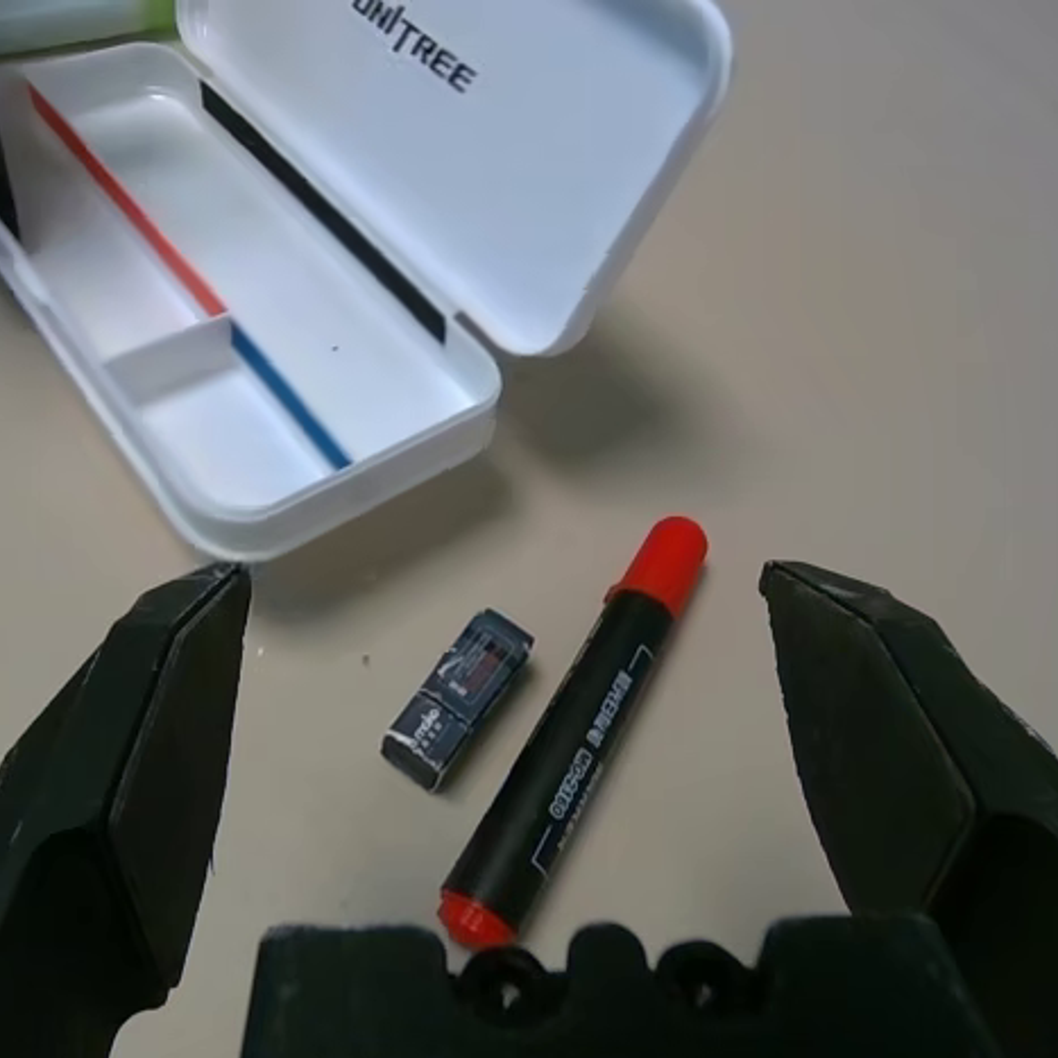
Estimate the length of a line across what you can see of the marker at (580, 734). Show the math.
Actual size ~ 1.8 cm
Edges: (545, 714), (612, 752)
Size in the image = sqrt((612 - 545)**2 + (752 - 714)**2) = 77 px
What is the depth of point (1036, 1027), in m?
0.072
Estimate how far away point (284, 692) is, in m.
0.217
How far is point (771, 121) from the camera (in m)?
0.383
